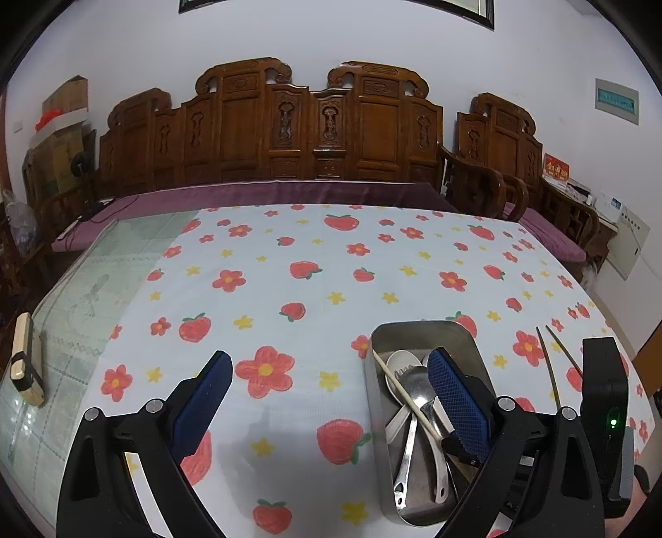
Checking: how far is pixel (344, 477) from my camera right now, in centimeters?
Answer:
about 18.5cm
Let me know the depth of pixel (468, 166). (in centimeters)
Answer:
about 86.5cm
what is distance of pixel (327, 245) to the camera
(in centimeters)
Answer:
about 48.9cm
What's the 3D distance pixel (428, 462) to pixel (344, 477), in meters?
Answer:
about 0.085m
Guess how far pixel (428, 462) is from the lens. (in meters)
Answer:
about 0.191m
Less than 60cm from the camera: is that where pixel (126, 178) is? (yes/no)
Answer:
no
